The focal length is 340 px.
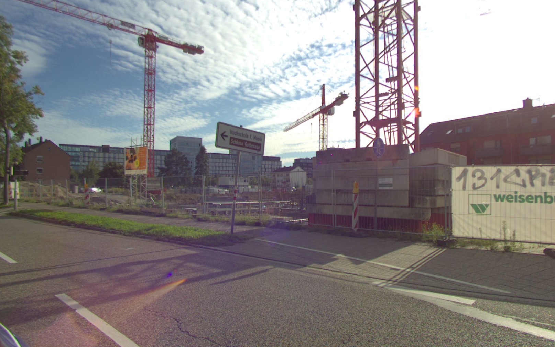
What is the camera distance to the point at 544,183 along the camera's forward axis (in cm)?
759

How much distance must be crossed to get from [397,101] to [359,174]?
3.29m

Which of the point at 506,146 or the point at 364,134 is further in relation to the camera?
the point at 506,146

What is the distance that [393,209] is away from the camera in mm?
11573

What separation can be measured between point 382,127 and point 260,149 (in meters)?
6.83

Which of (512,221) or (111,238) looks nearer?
(512,221)

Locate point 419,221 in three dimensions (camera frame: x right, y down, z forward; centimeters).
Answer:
(481, 158, 1141)

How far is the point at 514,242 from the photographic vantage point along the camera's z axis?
7.79 metres

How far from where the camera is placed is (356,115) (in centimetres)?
1442

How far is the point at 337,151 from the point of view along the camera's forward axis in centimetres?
1311

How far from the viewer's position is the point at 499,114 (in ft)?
176

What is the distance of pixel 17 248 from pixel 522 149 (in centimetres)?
5479

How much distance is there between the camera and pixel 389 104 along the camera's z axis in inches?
535

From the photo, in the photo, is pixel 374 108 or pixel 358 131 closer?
pixel 358 131

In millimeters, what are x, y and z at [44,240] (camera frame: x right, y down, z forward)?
(-6894, 1937, 10461)

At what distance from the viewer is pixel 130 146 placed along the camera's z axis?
25.9 meters

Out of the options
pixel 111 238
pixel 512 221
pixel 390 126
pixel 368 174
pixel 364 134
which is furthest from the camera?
pixel 390 126

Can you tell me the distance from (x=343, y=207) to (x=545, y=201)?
251 inches

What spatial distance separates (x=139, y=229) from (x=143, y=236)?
1.08 m

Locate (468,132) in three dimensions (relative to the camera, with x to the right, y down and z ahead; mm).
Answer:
(30444, -6338, 53362)

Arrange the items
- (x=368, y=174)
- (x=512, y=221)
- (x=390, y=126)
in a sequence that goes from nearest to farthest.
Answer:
(x=512, y=221) → (x=368, y=174) → (x=390, y=126)

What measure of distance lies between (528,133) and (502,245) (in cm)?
4918

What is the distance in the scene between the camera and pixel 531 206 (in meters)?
7.71
